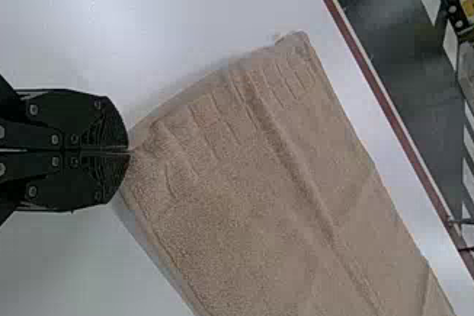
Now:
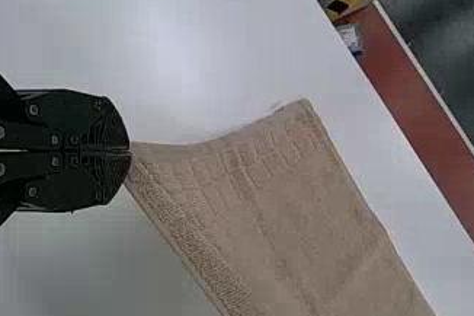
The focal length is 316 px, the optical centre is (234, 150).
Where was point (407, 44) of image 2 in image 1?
[343, 9]
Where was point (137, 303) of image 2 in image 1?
[86, 268]
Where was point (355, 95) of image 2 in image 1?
[319, 32]
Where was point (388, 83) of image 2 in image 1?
hidden
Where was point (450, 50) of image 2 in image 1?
[378, 17]
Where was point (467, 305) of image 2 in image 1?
[420, 241]
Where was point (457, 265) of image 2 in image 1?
[411, 205]
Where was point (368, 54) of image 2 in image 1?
hidden
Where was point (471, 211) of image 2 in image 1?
hidden
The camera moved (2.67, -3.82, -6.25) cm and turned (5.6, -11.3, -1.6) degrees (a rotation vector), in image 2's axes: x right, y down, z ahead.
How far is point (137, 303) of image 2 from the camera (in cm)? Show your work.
In image 1: (86, 268)
Lens distortion: small
With the camera's turn undone = (86, 268) rotated by (-5.6, 11.3, 1.6) degrees = (149, 292)
Parallax in x = 149 − 137 = 12 px
Pixels from centre = 149 − 234 = -85 px
Depth = (focal length × move right − pixels from centre × move ahead) ÷ parallax = (316 × 2.67 − (-85) × (-6.25)) ÷ 12 = (843.72 − 531.25) ÷ 12 = 312.47 ÷ 12 = 26.0 cm
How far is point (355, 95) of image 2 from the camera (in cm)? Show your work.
In image 1: (319, 32)
Lens distortion: small
With the camera's turn undone = (319, 32) rotated by (-5.6, 11.3, 1.6) degrees = (390, 62)
Parallax in x = 390 − 355 = 35 px
Pixels from centre = 390 − 234 = 156 px
Depth = (focal length × move right − pixels from centre × move ahead) ÷ parallax = (316 × 2.67 − 156 × (-6.25)) ÷ 35 = (843.72 − (-975)) ÷ 35 = 1818.72 ÷ 35 = 52.0 cm
